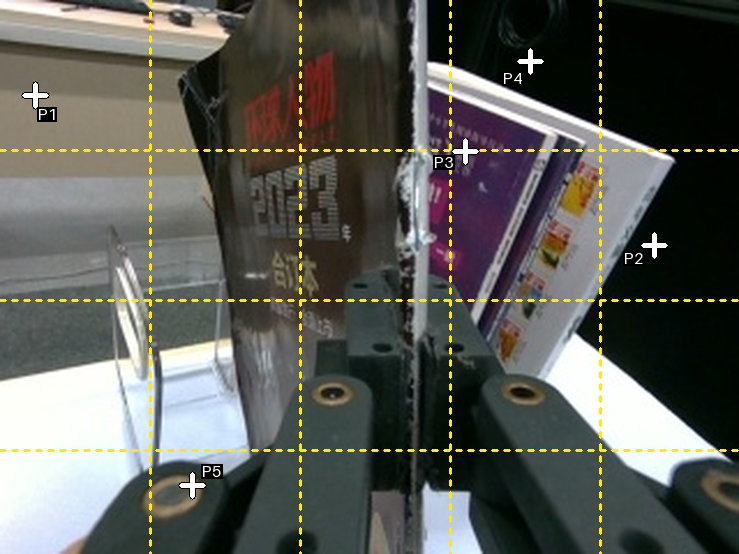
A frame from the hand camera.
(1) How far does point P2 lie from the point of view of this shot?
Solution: Around 108.8 cm.
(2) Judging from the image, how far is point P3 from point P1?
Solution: Around 136.7 cm.
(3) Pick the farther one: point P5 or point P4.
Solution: Point P4.
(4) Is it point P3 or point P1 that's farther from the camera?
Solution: Point P1.
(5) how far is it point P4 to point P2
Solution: Around 55.5 cm.
